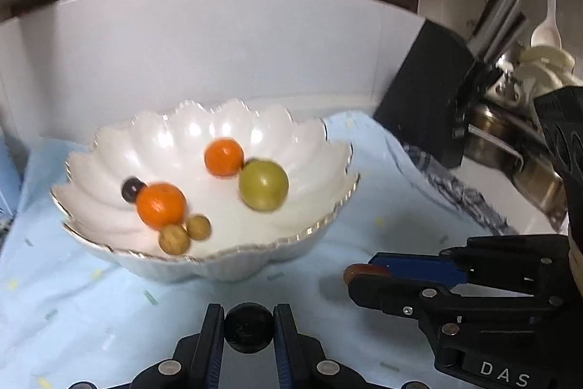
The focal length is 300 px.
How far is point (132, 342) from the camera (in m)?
0.194
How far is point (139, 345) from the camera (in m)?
0.192
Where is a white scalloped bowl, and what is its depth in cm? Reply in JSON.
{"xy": [302, 242], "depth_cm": 19.6}
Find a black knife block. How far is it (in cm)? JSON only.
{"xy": [434, 94], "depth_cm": 33.8}
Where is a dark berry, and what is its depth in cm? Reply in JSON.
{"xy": [131, 190], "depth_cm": 29.2}
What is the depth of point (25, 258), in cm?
24.5
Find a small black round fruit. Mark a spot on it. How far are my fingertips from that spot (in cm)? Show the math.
Where the fingertips would meet: at (247, 314), depth ~ 13.1 cm
Small black round fruit: at (249, 326), depth ~ 11.7 cm
Forward = object depth - fingertip depth = 11.7 - 13.1 = -1.4 cm
Right of the fingertips ~ 0.1 cm
Down from the fingertips ~ 0.2 cm
Total distance = sqrt(forward**2 + right**2 + down**2) = sqrt((-1.4)**2 + 0.1**2 + 0.2**2) = 1.4 cm
